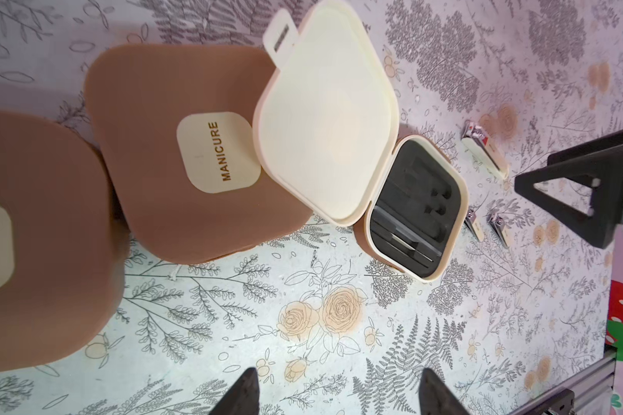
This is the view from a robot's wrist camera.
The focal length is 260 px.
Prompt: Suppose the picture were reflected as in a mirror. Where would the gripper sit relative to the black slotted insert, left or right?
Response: right

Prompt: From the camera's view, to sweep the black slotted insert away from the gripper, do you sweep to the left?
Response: no

